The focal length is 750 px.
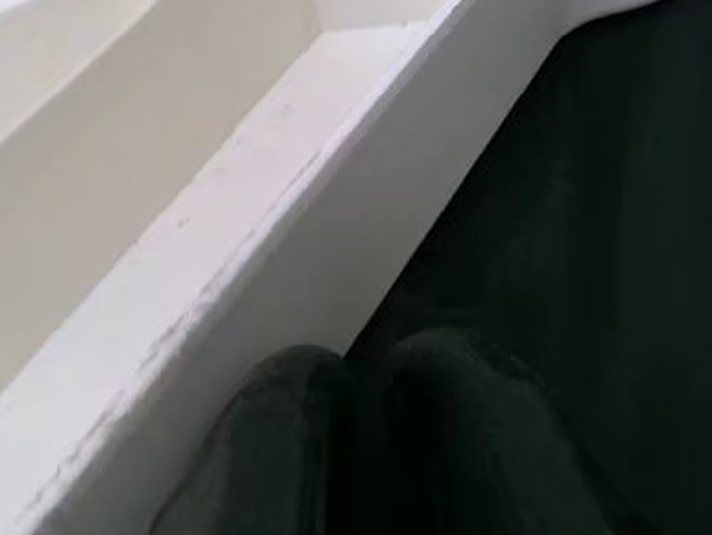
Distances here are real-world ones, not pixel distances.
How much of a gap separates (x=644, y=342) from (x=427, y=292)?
34 mm

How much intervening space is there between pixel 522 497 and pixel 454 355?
2.1cm

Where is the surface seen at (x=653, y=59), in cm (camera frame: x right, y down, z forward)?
(6.5, -4.5, 16.8)

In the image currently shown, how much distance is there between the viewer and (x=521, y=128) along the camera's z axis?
0.15 m

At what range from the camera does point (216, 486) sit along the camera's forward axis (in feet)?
0.20

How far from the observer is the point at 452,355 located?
0.264ft

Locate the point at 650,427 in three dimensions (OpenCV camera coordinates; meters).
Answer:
(0.042, 0.023, 0.108)

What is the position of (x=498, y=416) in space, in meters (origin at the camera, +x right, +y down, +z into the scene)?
(0.013, 0.014, 0.070)

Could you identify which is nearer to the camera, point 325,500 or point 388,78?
point 325,500

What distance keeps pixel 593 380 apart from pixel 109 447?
76 millimetres

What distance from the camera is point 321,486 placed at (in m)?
0.06

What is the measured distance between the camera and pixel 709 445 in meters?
0.10

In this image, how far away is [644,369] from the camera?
114mm

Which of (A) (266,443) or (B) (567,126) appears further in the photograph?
(B) (567,126)

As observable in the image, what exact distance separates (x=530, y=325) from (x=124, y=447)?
0.246 feet

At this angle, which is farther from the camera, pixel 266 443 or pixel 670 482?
pixel 670 482

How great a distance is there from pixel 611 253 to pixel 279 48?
0.270 feet

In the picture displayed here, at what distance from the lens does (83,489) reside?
64 millimetres

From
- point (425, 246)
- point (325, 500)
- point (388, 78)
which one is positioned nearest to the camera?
point (325, 500)

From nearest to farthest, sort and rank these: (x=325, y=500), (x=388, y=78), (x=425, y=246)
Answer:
(x=325, y=500) → (x=388, y=78) → (x=425, y=246)

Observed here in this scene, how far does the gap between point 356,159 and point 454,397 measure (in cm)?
3.2

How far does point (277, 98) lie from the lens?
0.529ft

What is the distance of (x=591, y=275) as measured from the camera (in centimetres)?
13.1
